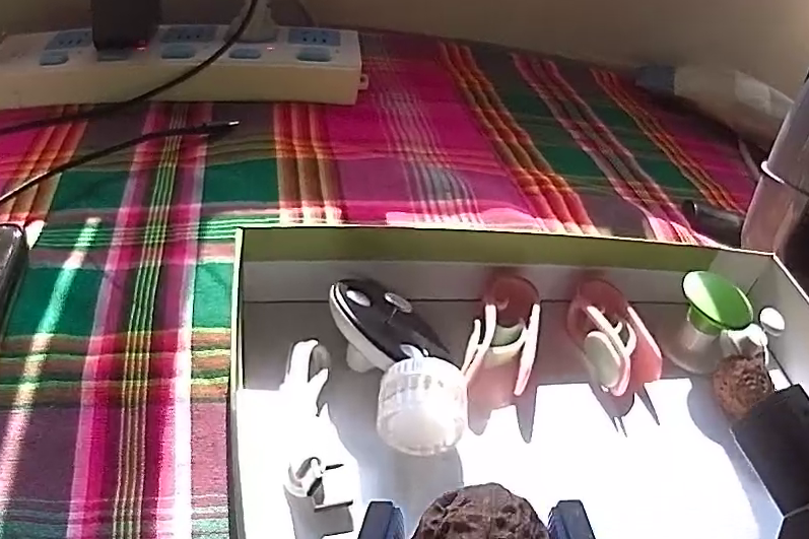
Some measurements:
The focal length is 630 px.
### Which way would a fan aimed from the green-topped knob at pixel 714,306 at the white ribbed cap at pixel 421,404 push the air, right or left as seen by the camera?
left

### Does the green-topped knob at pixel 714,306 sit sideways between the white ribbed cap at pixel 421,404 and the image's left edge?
no

